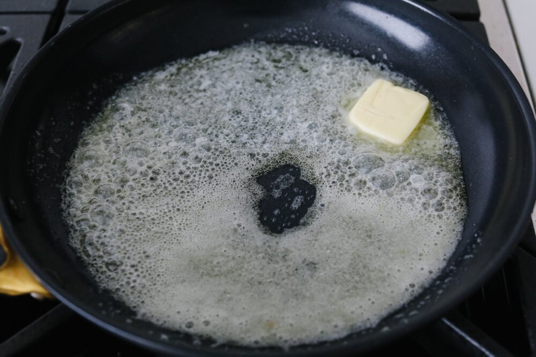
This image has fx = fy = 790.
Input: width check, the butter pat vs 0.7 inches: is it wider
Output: Yes.
